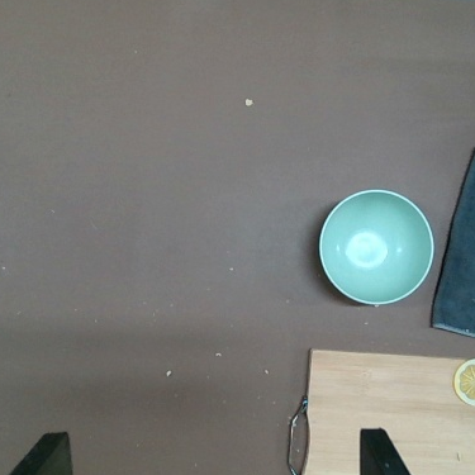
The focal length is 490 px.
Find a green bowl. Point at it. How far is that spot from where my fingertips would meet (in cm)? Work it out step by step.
Where the fingertips would meet: pixel (217, 437), depth ≈ 16.4 cm
Green bowl: pixel (375, 237), depth ≈ 60.6 cm
Forward = object depth − fingertip depth = 60.6 − 16.4 = 44.2 cm
Right of the fingertips ≈ 16.6 cm
Down from the fingertips ≈ -8.6 cm
Total distance = √(forward² + right² + down²) = √(44.2² + 16.6² + (-8.6)²) = 48.0 cm
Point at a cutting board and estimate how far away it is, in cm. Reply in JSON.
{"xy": [447, 440], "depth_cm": 60.2}
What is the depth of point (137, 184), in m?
0.618
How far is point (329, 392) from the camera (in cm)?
60.4
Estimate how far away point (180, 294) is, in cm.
61.5
